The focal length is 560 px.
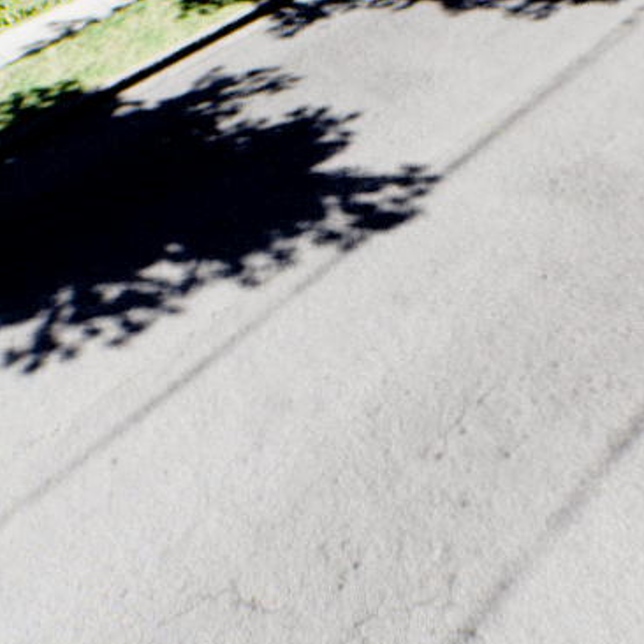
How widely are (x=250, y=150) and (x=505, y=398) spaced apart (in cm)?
400

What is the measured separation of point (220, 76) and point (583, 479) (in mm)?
6492

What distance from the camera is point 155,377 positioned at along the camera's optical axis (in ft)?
15.5

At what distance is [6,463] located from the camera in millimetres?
4607

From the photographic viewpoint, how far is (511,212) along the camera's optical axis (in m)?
4.78

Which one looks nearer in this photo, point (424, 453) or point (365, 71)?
point (424, 453)

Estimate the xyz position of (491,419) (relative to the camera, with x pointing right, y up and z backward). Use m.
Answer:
(1.17, -0.66, -3.74)

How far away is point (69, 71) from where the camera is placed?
8.20 m

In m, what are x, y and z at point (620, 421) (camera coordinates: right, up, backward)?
(1.96, -0.65, -3.49)

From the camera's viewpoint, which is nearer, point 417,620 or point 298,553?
point 417,620

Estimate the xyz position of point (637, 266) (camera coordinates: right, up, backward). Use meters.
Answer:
(2.48, 0.44, -4.12)

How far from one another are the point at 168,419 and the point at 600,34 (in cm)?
610

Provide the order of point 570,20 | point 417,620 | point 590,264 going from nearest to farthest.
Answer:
1. point 417,620
2. point 590,264
3. point 570,20

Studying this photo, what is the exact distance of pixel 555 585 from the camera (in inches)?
122

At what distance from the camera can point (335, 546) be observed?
3560mm

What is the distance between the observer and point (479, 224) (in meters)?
4.79

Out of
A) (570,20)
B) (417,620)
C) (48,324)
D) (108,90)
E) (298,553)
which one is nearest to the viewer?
(417,620)

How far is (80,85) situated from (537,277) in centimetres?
668

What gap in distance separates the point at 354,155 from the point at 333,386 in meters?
2.70

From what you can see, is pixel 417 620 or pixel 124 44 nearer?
pixel 417 620

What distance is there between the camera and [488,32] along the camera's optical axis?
6.55 metres

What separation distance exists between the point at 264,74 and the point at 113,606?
6.00 metres

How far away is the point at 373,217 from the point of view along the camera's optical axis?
5.17 meters
